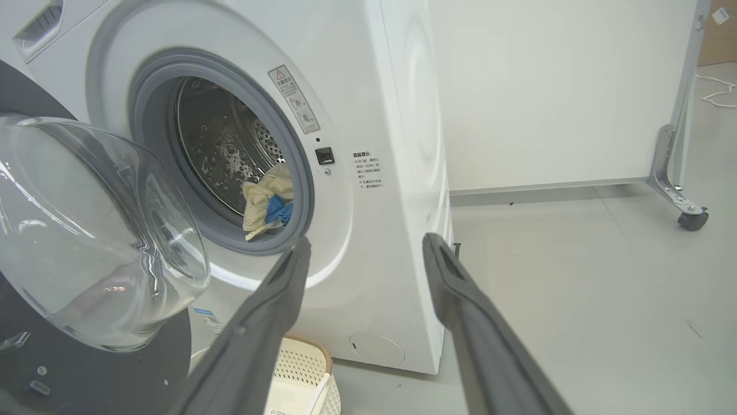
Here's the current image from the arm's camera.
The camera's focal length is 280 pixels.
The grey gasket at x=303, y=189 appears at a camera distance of 39 cm.
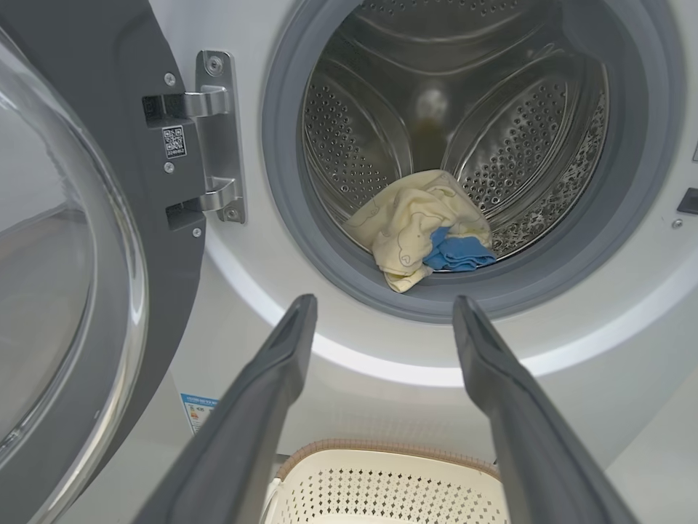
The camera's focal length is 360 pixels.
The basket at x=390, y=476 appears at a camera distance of 43 cm.
